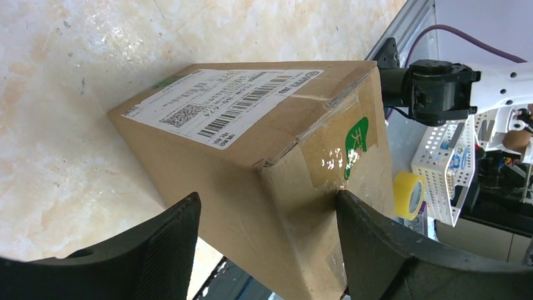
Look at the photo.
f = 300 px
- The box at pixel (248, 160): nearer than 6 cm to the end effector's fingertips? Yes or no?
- yes
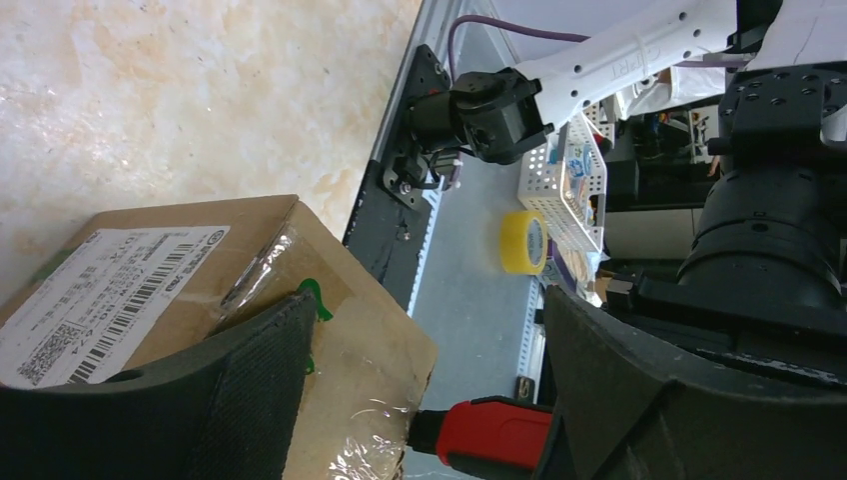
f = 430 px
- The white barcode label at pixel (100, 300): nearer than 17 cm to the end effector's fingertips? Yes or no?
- yes
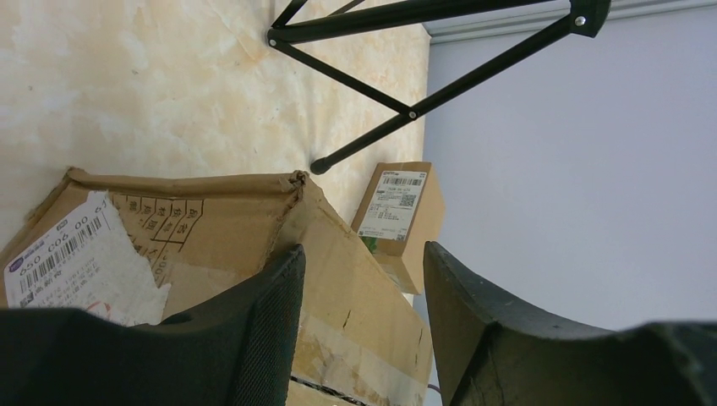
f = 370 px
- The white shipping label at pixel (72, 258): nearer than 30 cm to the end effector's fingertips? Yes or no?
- yes
